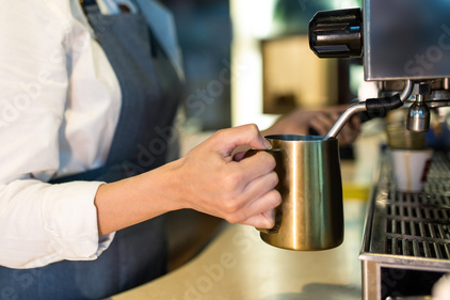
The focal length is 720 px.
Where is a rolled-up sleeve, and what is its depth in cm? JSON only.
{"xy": [18, 126], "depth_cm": 83.0}
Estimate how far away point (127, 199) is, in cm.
78.8
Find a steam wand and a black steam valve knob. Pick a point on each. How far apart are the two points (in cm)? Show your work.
Steam wand: pixel (370, 108), depth ~ 74.8 cm
Black steam valve knob: pixel (336, 33), depth ~ 76.8 cm
Difference across the image ~ 8.6 cm
Depth difference = 76.8 - 74.8 = 2.0 cm
Total distance = sqrt(difference across the image**2 + depth difference**2) = sqrt(8.6**2 + 2.0**2) = 8.8 cm
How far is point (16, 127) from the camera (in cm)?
82.9
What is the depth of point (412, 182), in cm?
110.2
